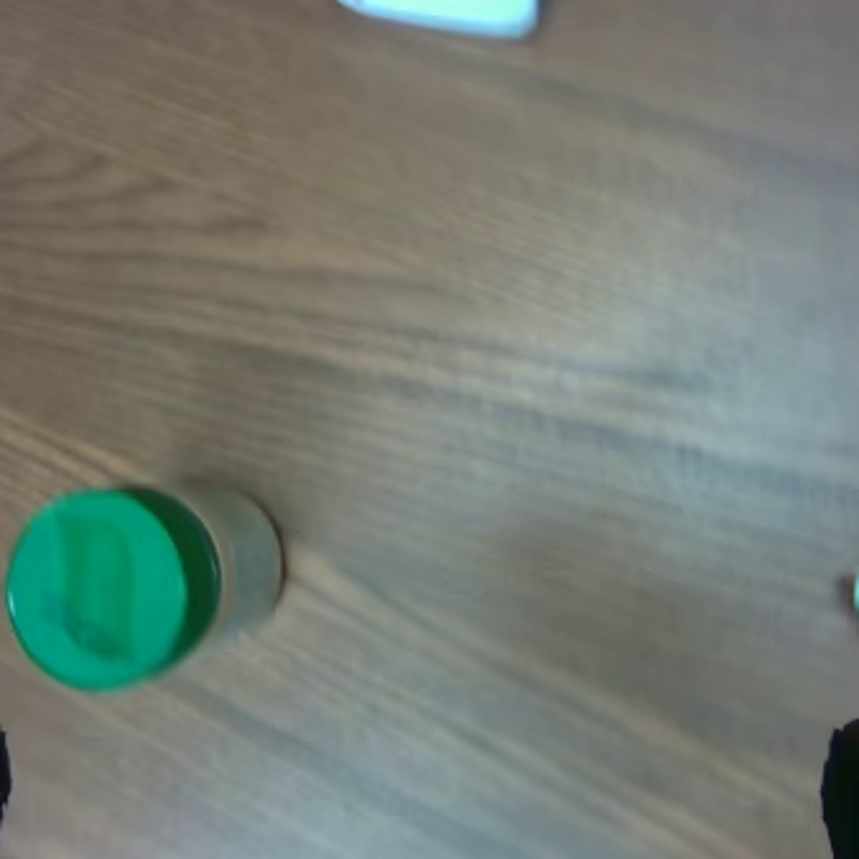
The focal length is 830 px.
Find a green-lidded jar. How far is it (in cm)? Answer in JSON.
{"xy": [141, 564], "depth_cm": 25.9}
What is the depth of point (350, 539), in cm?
33.3
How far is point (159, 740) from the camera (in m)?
0.35
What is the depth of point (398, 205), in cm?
33.3
